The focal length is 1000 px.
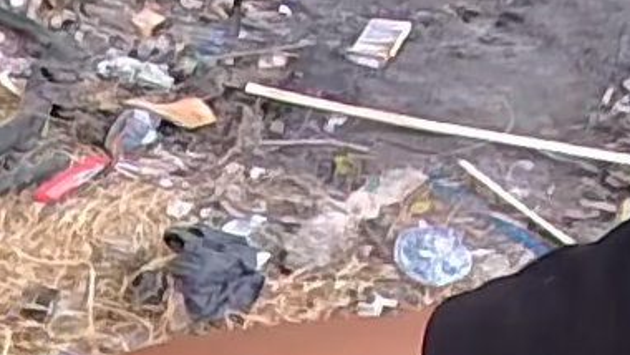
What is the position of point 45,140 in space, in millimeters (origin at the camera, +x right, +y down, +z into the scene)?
(-371, -51, 1342)

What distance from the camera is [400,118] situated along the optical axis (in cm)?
146.5

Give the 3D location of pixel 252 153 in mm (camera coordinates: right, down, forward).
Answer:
(-86, -33, 1370)

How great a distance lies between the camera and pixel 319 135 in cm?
142.7

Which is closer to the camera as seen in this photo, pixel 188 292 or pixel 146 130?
pixel 188 292

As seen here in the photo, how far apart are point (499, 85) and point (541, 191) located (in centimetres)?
25.8

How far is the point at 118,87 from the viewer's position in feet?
4.92

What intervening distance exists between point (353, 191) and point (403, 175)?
8.0cm

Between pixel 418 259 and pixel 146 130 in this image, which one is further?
pixel 146 130

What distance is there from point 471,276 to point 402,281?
3.47 inches

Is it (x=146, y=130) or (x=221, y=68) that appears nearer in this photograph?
(x=146, y=130)

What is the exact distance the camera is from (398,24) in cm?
168.0

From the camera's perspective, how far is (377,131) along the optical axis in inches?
55.82

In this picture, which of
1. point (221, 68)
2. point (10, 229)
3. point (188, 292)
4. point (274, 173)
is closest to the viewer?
point (188, 292)

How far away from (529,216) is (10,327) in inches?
26.13

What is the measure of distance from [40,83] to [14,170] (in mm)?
218

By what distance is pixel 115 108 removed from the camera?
144.2 centimetres

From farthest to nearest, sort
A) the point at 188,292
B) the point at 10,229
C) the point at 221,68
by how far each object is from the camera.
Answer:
the point at 221,68, the point at 10,229, the point at 188,292

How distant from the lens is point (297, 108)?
145.4 cm

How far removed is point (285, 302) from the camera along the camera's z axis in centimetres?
109.8

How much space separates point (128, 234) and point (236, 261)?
17.8cm

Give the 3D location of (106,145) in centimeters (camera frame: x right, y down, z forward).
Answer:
(-28.3, -4.3, 133.4)

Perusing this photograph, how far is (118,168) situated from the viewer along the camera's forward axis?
1316 millimetres
